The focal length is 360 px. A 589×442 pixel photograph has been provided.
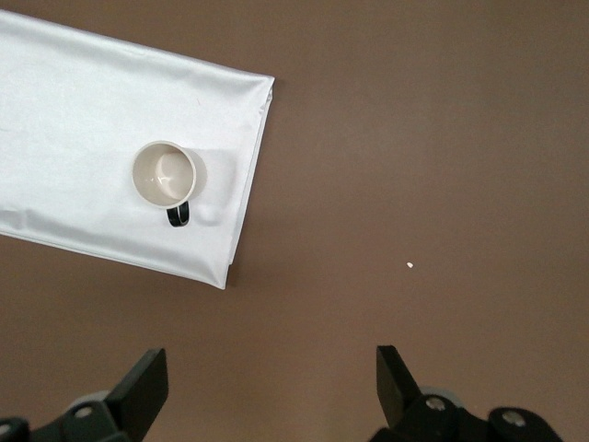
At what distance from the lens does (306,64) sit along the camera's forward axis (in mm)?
563

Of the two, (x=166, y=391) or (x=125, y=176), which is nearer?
(x=166, y=391)

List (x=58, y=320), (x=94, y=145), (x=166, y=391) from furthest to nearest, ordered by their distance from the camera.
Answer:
(x=58, y=320) > (x=94, y=145) > (x=166, y=391)

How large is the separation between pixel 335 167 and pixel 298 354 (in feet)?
1.078

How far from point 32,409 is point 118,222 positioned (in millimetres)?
382

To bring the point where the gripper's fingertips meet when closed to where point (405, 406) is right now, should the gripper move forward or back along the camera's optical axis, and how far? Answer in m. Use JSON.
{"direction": "back", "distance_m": 0.051}

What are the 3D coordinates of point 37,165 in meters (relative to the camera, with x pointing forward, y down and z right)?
(0.578, -0.094, -0.425)

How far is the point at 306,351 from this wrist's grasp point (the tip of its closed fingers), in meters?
0.487

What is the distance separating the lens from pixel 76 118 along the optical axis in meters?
0.570

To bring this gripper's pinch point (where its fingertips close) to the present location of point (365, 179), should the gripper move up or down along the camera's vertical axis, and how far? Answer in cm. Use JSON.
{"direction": "up", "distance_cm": 13.1}

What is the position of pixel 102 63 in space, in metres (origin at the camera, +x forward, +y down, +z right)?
(0.558, -0.252, -0.307)

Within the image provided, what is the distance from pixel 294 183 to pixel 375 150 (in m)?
0.141

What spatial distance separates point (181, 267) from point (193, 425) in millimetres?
296

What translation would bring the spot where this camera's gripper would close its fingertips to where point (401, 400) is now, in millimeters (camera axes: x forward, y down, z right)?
(-49, -2, 45)

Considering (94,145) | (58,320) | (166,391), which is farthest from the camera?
(58,320)

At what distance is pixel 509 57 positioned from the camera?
0.562 metres

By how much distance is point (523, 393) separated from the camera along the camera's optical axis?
632 mm

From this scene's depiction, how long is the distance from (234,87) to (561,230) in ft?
1.950

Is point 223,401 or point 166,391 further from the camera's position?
point 223,401

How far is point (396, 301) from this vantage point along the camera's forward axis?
2.005 ft

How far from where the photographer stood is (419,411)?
0.103 meters

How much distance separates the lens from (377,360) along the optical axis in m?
0.145

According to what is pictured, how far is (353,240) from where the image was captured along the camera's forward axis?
59.8 cm

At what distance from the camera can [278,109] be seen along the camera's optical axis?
571mm

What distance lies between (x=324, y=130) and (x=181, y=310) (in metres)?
0.388

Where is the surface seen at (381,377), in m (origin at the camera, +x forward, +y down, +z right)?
(0.143, 0.063, 0.034)

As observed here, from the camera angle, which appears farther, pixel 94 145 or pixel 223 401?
pixel 223 401
